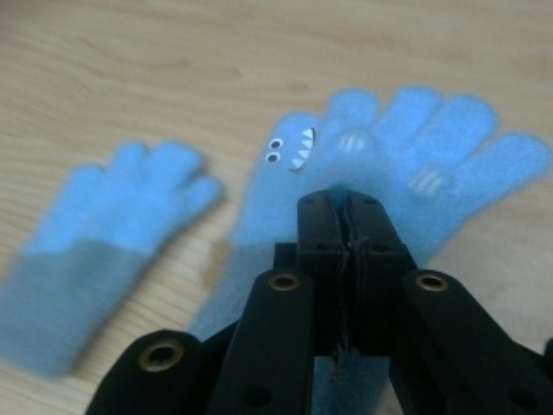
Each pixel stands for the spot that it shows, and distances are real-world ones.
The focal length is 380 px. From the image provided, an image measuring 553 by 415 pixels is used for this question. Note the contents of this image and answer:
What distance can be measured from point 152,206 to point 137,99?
10.0cm

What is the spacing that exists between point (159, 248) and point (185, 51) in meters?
0.16

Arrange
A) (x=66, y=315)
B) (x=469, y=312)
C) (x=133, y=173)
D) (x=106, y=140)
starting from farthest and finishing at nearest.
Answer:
(x=106, y=140)
(x=133, y=173)
(x=66, y=315)
(x=469, y=312)

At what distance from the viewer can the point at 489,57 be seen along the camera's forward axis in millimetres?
245

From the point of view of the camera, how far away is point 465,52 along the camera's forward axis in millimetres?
250

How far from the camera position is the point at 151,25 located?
30.1 cm

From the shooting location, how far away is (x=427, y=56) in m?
0.25

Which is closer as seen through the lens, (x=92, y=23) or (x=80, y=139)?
(x=80, y=139)

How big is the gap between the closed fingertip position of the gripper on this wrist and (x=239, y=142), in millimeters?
131

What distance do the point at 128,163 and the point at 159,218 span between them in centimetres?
4.8

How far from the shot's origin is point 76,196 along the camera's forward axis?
21.0 cm

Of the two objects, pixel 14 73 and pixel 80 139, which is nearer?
pixel 80 139

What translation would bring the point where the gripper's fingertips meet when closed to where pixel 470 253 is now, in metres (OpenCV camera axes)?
(0.079, 0.016, 0.065)

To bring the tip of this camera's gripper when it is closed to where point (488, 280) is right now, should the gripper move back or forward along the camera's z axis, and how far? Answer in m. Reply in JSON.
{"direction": "forward", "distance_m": 0.058}

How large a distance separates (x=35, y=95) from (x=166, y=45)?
3.83 inches

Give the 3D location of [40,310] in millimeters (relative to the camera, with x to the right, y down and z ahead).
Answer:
(-103, 45, 169)

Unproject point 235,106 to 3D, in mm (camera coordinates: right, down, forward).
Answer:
(-26, -65, 245)

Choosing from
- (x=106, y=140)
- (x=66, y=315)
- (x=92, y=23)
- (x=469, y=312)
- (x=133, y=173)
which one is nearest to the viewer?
(x=469, y=312)

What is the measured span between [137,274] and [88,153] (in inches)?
3.78

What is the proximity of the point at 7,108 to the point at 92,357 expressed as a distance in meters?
0.19

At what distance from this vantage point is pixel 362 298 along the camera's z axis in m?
0.08

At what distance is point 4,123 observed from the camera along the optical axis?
25.8cm

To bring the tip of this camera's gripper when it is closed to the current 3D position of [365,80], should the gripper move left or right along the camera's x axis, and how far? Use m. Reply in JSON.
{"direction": "right", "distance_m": 0.044}

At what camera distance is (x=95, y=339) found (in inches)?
6.99

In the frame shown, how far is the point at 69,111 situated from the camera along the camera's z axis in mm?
258

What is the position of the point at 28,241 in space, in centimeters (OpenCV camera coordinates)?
(-13.3, 1.8, 20.8)

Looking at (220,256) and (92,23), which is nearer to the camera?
(220,256)
